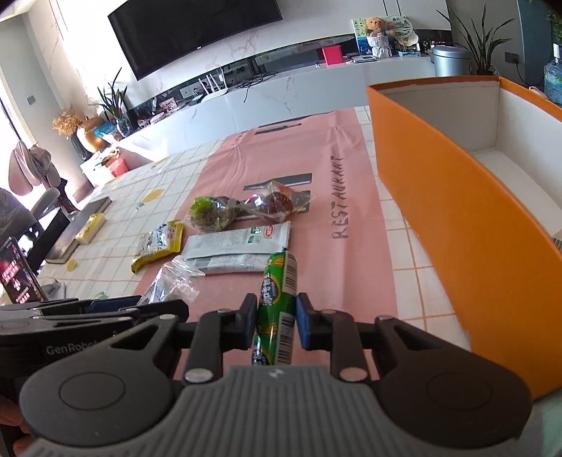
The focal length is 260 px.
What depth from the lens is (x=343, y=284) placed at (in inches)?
8.64

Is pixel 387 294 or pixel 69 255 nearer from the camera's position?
pixel 387 294

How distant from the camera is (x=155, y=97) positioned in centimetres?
183.8

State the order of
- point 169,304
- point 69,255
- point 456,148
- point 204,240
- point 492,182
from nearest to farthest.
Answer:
point 492,182 → point 456,148 → point 169,304 → point 204,240 → point 69,255

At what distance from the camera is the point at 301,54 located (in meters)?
1.551

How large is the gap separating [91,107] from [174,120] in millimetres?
1087

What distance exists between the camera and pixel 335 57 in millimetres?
1417

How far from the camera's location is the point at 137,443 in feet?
0.104

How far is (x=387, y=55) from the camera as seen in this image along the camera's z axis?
4.299ft

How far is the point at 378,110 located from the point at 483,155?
7.60 inches

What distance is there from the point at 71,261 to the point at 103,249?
0.370ft

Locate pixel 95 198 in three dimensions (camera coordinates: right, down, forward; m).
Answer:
(-0.528, -0.112, 0.627)

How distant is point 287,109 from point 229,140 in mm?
1224

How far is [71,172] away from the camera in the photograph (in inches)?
79.79

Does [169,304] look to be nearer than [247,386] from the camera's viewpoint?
No

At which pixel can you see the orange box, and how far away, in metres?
(457, 211), 0.139 metres

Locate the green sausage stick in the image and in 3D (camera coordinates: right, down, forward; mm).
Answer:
[278,295], at (0, 31, 135)

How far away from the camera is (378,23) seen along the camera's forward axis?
1.188 m

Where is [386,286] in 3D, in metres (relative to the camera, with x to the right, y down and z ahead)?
(0.091, 0.042, 0.205)
